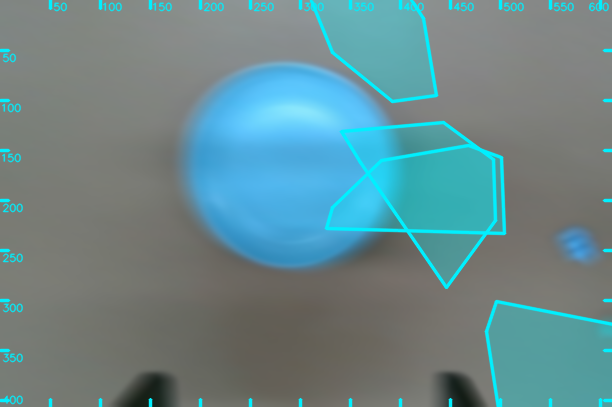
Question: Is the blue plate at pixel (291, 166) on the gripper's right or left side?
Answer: left

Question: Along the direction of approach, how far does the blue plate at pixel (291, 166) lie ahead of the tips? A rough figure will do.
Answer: 294 mm

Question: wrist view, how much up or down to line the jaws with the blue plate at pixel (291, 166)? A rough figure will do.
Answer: up 80 mm

